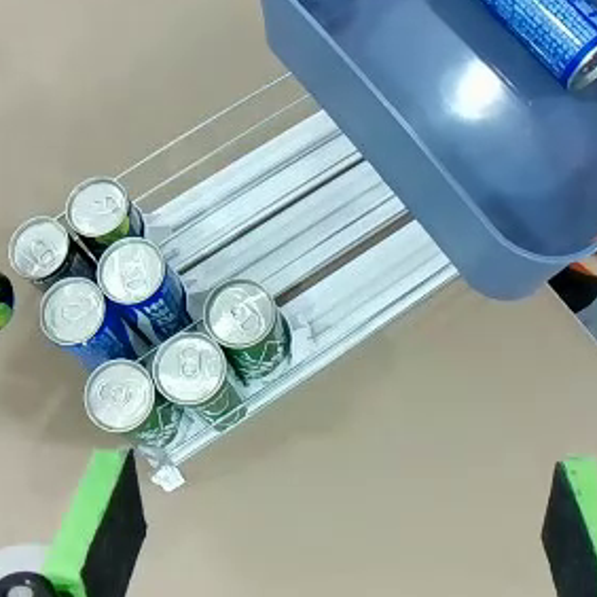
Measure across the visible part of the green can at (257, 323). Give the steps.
Actual size: about 4.6 cm
Opposite edges: (223, 346), (278, 309)
Size in pixels = sqrt((278 - 223)^2 + (346 - 309)^2) = 66 px
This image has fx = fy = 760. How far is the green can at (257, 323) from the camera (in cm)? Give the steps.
Depth = focal length * actual size / size in pixels = 760 * 4.6 / 66 = 53.0 cm
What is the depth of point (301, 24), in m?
0.441
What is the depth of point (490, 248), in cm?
40.2
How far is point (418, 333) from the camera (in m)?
0.668
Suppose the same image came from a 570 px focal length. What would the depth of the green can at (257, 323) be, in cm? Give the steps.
Depth = focal length * actual size / size in pixels = 570 * 4.6 / 66 = 39.7 cm
